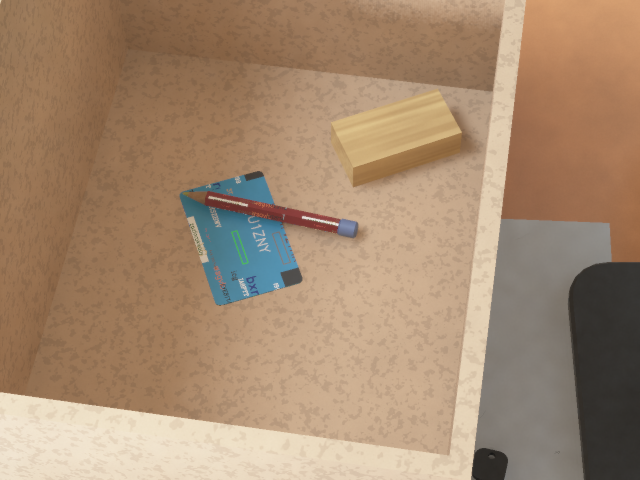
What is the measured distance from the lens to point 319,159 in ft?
3.091

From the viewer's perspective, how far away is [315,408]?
2.780 ft

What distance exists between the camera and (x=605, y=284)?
0.881 m

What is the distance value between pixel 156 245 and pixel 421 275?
0.161m

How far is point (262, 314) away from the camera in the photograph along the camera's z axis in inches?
34.69

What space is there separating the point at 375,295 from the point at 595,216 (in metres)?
0.148

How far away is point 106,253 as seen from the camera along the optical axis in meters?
0.906

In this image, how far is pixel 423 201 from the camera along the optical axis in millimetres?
924

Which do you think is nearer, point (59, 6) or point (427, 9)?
point (59, 6)

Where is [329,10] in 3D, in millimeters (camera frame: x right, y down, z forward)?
(6, -142, 930)

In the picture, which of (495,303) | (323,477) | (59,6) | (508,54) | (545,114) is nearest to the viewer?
(323,477)

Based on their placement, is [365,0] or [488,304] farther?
[365,0]

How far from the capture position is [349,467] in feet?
1.954

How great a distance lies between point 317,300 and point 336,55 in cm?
17.3

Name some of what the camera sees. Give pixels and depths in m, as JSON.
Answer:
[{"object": "block", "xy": [395, 137], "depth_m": 0.925}, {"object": "card", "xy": [240, 243], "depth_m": 0.908}]

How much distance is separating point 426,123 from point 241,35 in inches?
5.29

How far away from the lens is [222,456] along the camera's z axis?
1.990ft

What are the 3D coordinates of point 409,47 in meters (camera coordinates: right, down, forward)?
(0.056, -0.121, 0.947)
